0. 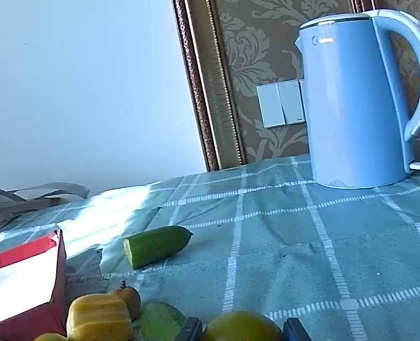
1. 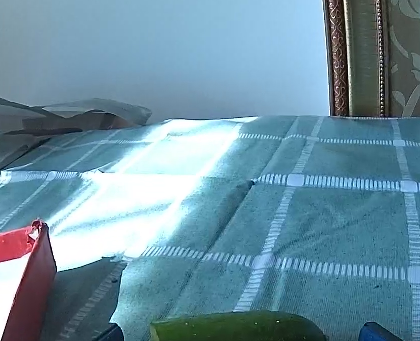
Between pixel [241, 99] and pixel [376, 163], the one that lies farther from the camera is pixel [241, 99].
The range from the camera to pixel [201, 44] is 23.8 inches.
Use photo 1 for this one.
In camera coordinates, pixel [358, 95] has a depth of 19.1 inches.
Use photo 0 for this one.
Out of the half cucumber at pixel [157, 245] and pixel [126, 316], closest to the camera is pixel [126, 316].
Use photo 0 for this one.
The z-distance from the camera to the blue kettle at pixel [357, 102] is 18.2 inches.
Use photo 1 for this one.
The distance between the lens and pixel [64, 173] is 16.2 inches.
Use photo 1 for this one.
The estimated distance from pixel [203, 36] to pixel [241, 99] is 4.8 inches.
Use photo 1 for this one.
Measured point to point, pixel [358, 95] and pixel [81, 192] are 14.6 inches apart.
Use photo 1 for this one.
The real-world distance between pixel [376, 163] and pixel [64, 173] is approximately 12.9 inches.
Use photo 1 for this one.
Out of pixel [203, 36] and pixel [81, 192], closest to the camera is pixel [81, 192].
